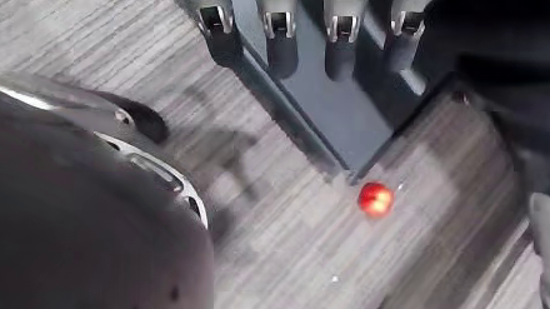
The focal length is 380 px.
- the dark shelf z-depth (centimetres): 51.5
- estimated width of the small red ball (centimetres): 6.3
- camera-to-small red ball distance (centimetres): 65.6
